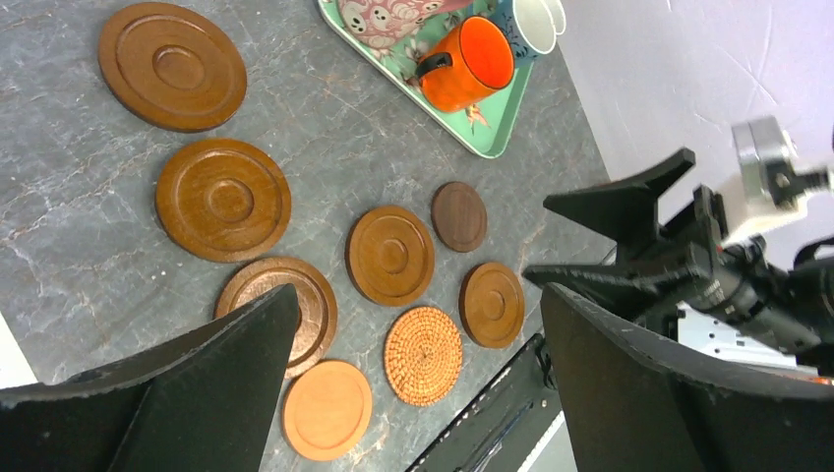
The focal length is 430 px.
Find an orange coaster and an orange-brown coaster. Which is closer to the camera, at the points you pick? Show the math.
Orange coaster: pixel (328, 402), depth ≈ 40.0 cm
Orange-brown coaster: pixel (491, 290), depth ≈ 54.6 cm
Comparison: 40.0 < 54.6
Closer to the camera: orange coaster
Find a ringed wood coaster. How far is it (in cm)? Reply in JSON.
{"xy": [172, 66], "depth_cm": 35.7}
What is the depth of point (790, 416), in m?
0.049
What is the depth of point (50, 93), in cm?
31.0
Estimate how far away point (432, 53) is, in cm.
48.8
